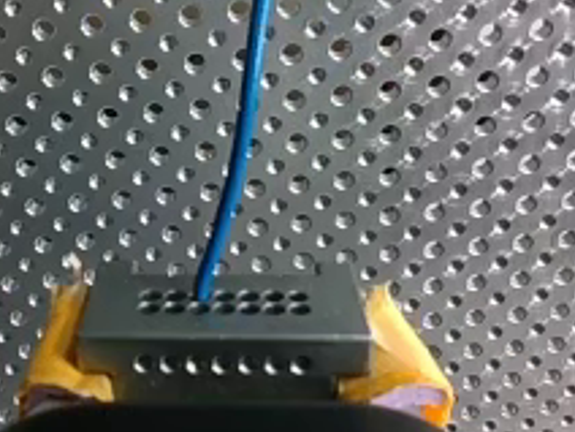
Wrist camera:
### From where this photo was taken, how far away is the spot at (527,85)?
approx. 35.2 centimeters

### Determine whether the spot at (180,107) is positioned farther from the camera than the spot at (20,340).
no

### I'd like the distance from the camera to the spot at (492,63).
approx. 34.6 centimeters

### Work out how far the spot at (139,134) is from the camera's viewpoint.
approx. 35.2 centimeters

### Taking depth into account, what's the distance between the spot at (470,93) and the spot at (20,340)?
approx. 24.2 centimeters

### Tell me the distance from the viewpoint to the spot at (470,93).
approx. 35.1 centimeters

